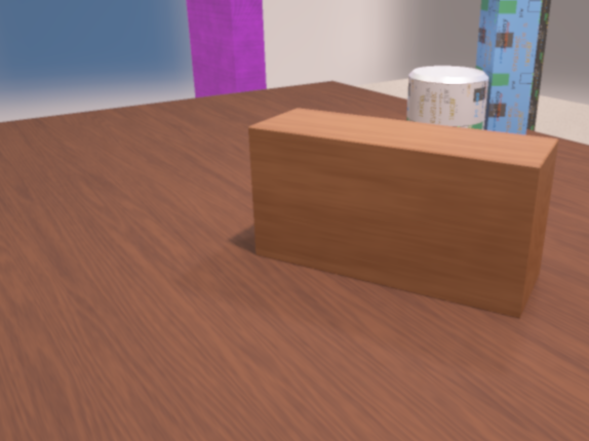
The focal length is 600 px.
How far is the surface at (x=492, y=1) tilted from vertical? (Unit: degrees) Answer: ~0°
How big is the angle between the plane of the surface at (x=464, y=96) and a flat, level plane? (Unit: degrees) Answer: ~90°
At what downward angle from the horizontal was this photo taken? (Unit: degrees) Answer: ~23°
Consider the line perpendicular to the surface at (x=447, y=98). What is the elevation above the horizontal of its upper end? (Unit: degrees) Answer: ~0°
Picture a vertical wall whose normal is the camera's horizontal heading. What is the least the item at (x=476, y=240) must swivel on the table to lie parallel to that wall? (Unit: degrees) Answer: ~31°
